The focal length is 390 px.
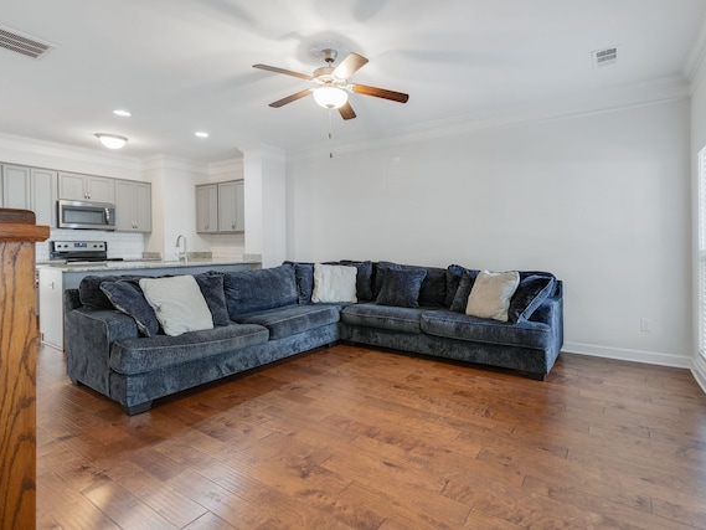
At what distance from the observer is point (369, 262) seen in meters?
5.09

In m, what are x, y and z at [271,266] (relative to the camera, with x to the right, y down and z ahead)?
(-1.24, 0.02, 6.00)

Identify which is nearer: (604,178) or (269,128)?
(604,178)

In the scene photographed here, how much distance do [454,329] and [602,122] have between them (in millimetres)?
2547

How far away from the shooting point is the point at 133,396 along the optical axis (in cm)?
268

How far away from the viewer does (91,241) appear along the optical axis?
6.24 meters

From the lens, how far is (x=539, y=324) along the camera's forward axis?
3293 millimetres

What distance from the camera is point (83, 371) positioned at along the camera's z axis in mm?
3090

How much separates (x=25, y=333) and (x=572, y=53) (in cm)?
375

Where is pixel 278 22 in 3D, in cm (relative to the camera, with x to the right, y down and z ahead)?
(-51, -166, 270)

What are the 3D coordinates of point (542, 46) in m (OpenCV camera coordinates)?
(1.46, -1.67, 2.93)

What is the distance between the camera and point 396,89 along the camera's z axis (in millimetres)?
3782

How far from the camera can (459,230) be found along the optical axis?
15.3ft

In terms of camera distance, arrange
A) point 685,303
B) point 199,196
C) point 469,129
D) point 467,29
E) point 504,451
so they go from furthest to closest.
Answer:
point 199,196 → point 469,129 → point 685,303 → point 467,29 → point 504,451

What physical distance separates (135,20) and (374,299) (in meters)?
3.47

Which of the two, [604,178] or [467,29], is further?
[604,178]

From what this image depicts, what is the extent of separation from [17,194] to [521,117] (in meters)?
6.46

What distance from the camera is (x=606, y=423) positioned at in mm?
2436

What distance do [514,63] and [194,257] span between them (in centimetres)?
587

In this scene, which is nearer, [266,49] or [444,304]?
[266,49]

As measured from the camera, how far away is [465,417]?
101 inches

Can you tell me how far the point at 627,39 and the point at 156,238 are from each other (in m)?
6.72

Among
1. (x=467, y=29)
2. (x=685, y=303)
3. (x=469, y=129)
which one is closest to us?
(x=467, y=29)
